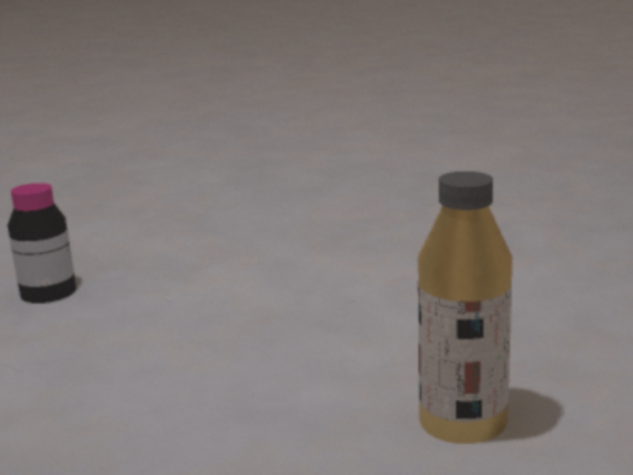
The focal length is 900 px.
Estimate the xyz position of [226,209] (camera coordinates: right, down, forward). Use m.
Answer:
(-0.091, -0.029, 0.937)

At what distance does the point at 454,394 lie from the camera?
50.9 cm

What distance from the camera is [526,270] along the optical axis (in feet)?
2.463

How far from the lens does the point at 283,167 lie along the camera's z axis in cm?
107.2

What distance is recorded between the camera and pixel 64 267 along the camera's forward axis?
0.741 m

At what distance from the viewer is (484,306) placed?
0.489 meters

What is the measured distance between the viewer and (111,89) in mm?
1546

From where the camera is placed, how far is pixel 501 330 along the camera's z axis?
1.643 ft

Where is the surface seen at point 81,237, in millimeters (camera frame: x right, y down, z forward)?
(-220, 0, 879)

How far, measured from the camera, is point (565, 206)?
897mm

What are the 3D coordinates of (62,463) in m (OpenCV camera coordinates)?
(-0.143, 0.128, 0.530)

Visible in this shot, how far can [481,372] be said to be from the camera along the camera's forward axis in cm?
50.3
